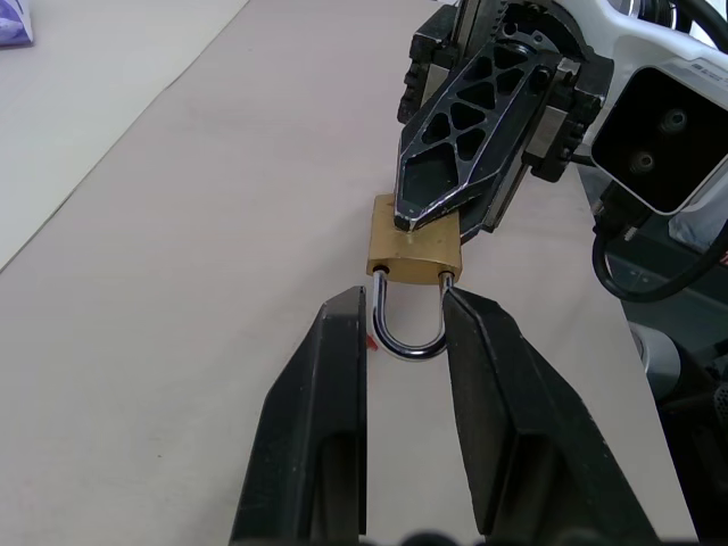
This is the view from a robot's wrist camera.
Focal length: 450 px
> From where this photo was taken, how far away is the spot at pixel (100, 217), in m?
0.279 m.
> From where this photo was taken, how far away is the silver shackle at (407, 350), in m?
0.106 m.
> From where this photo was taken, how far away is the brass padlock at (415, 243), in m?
0.111 m.
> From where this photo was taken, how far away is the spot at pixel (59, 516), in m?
0.171 m.
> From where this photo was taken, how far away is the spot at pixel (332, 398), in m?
0.064 m.
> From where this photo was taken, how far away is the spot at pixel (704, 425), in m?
0.344 m.
